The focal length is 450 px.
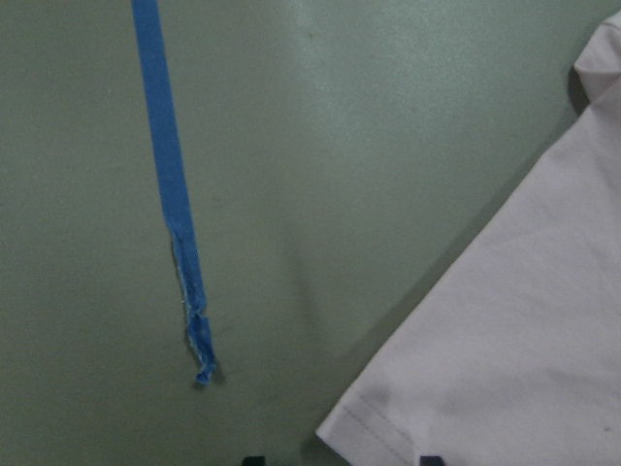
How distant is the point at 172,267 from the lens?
0.166 metres

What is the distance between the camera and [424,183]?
0.179 metres

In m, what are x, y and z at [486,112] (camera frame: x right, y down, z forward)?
(0.072, -0.051, 0.186)

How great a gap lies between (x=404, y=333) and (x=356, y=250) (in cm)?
3.5

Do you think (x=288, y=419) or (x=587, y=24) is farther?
(x=587, y=24)

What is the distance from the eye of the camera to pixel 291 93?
0.180 m

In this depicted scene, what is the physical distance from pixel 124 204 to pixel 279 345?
7.8cm

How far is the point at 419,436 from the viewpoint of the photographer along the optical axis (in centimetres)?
16.4

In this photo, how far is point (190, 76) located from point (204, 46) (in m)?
0.014

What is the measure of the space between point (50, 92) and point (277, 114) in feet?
0.284

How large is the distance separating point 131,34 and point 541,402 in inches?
8.38

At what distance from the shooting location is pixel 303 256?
6.72 inches

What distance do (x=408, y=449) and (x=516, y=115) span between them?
0.455 ft

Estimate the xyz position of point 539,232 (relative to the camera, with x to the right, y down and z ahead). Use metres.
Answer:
(0.091, -0.001, 0.180)

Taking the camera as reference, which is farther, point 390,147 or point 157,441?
point 390,147

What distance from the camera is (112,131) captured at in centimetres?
17.2

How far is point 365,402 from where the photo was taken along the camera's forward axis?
0.164 metres

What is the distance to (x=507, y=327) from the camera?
173 millimetres

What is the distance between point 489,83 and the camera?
0.188 m

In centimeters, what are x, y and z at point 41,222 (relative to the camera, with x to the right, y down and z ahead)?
(-9.8, -0.5, 16.4)
